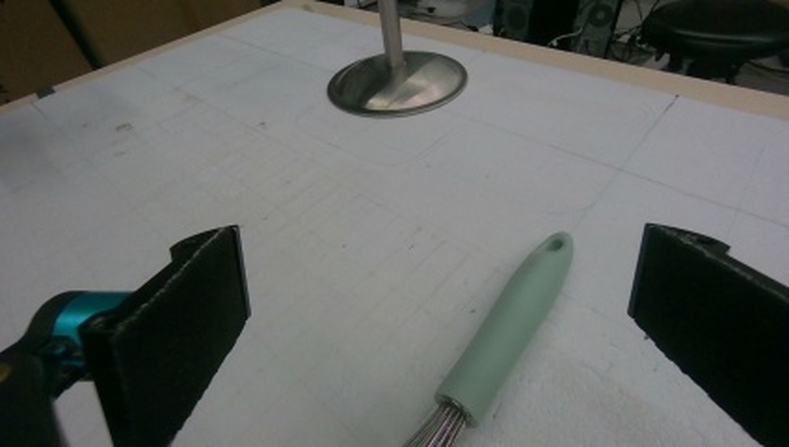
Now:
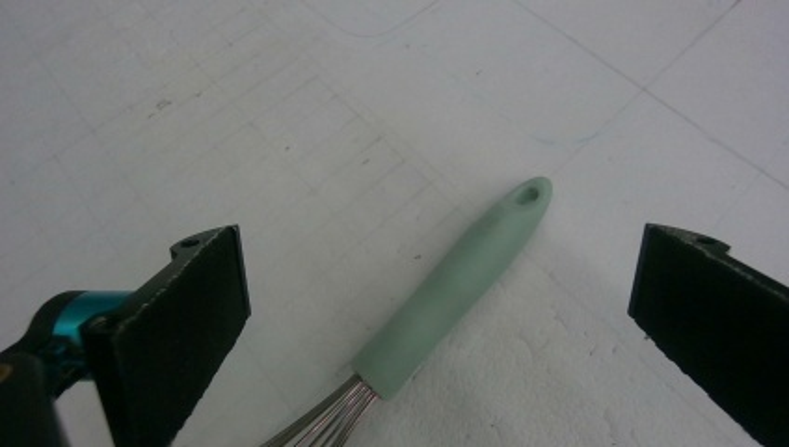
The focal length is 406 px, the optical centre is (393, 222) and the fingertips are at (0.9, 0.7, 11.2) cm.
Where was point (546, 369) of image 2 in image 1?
[617, 390]
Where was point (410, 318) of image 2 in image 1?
[481, 349]
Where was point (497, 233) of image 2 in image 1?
[538, 273]
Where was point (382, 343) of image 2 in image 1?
[459, 375]
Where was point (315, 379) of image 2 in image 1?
[399, 430]
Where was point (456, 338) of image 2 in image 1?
[525, 373]
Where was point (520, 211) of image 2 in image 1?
[551, 256]
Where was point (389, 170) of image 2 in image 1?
[433, 250]
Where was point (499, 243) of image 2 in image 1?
[542, 280]
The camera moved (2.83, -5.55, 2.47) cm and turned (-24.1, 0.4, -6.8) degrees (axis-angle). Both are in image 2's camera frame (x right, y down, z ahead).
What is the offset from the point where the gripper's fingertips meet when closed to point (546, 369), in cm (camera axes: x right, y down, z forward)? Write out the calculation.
In image 1: (617, 390)
Lens distortion: small
Without the rotation = (617, 390) rotated by (24.1, -0.4, 6.8) degrees = (584, 233)
Shift in y = 233 - 369 = -136 px
Pixels from centre = 233 - 222 = 11 px
Depth = (focal length * move down - pixels from centre * move ahead) / shift = (406 * (-5.55) - 11 * 2.47) / (-136) = (-2253.3 - 27.17) / (-136) = -2280.47 / (-136) = 16.8 cm
Right of the camera = (x - centre x) * depth / focal length = (546 - 393) * 16.8 / 406 = 6.3 cm
Down from the camera = (y - centre y) * depth / focal length = (369 - 222) * 16.8 / 406 = 6.1 cm
From the fingertips = (right, down, depth) - fingertips = (6.3, 6.1, 16.8) - (0.9, 0.7, 11.2) = (5.4, 5.4, 5.6) cm
Between the fingers? no
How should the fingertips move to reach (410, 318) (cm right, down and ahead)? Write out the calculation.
In image 1: (481, 349)
Lens distortion: small
Without the rotation = (481, 349) rotated by (24.1, -0.4, 6.8) degrees = (469, 183)
Shift in y = 183 - 318 = -135 px
Pixels from centre = 183 - 222 = -39 px
Depth = (focal length * move down - pixels from centre * move ahead) / shift = (406 * (-5.55) - (-39) * 2.47) / (-135) = (-2253.3 - (-96.33)) / (-135) = -2156.97 / (-135) = 16.0 cm
Right of the camera = (x - centre x) * depth / focal length = (410 - 393) * 16.0 / 406 = 0.7 cm
Down from the camera = (y - centre y) * depth / focal length = (318 - 222) * 16.0 / 406 = 3.8 cm
From the fingertips = (right, down, depth) - fingertips = (0.7, 3.8, 16.0) - (0.9, 0.7, 11.2) = (-0.2, 3.1, 4.8) cm
Between the fingers? no
